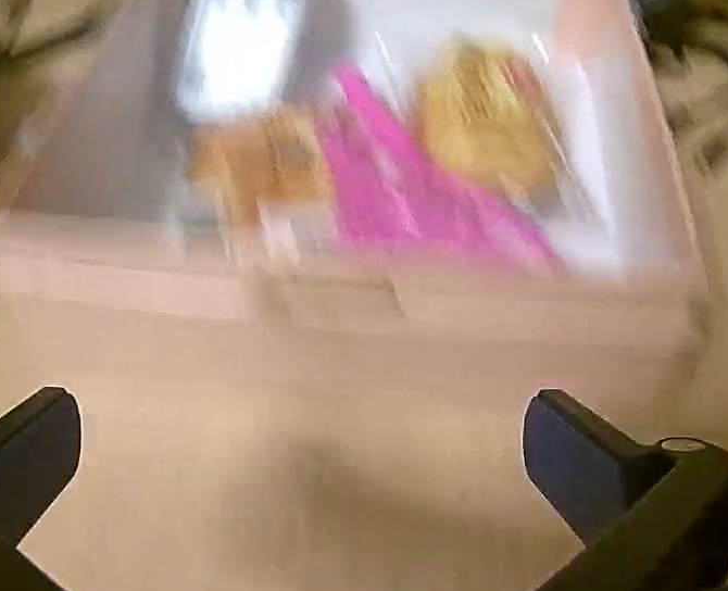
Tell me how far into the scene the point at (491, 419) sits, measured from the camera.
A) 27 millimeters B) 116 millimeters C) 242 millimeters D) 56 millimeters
C)
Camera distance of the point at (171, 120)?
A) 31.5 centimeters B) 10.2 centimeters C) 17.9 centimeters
A)
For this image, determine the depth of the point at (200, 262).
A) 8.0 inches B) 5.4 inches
A)
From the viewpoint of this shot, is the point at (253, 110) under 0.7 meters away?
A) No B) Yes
B)
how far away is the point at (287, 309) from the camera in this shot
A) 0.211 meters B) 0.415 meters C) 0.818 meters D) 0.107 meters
A)
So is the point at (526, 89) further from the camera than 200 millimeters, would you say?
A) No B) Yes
B)
